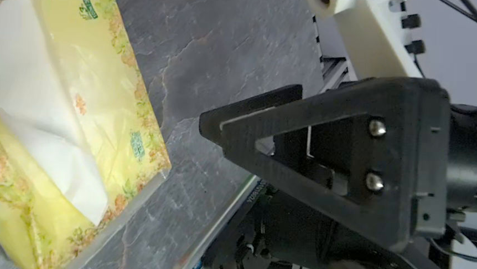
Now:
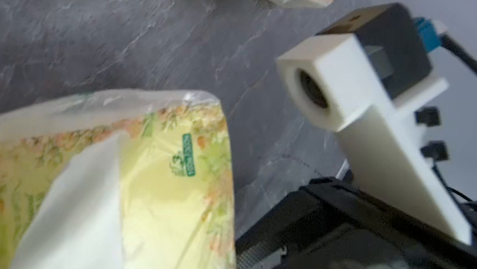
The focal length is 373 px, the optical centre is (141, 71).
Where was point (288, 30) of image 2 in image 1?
[230, 4]
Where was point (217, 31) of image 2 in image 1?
out of view
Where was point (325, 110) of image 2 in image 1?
moved
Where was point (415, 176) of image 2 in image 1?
moved
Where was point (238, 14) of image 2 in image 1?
out of view
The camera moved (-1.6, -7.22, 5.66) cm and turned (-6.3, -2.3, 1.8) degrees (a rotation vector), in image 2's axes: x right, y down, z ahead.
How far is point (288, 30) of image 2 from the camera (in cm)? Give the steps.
Match in image 1: (230, 4)
Lens distortion: small
With the camera's turn undone = (230, 4) rotated by (6.3, 2.3, -1.8) degrees = (246, -43)
Parallax in y = -43 - 30 = -73 px
Pixels from centre = -43 - 71 = -114 px
Depth = (focal length * move down - pixels from centre * move ahead) / parallax = (373 * (-7.22) - (-114) * 5.66) / (-73) = (-2693.06 - (-645.24)) / (-73) = -2047.82 / (-73) = 28.1 cm
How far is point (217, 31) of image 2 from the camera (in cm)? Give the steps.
Match in image 1: out of view, so can't triangulate
Depth: about 22.8 cm
